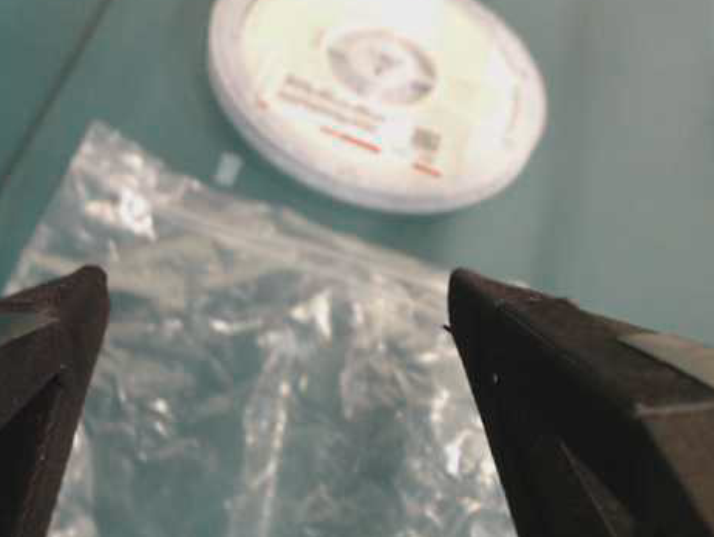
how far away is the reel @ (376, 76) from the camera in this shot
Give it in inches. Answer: 19.1
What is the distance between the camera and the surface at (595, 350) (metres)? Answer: 0.108
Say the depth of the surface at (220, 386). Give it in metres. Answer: 0.373
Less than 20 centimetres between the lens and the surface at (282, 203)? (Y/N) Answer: N
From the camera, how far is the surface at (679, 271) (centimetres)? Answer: 48.1
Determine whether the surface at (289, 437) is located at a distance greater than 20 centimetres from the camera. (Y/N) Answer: Y
